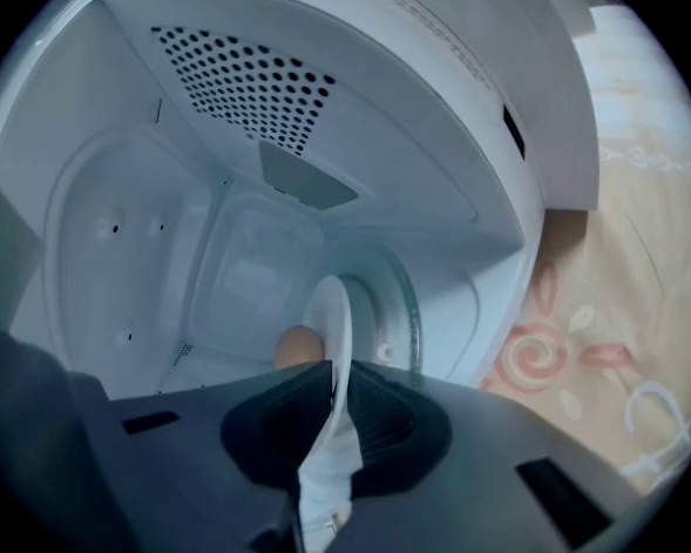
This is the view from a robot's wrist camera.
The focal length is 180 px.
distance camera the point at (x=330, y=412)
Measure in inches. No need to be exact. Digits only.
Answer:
4
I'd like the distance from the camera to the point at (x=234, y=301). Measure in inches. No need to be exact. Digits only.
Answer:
11
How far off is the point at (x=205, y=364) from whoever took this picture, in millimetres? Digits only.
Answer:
245
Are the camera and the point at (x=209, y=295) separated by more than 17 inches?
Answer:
nope
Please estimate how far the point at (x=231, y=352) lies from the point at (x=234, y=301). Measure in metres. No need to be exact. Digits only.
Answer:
0.11
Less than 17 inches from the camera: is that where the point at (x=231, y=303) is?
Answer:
yep
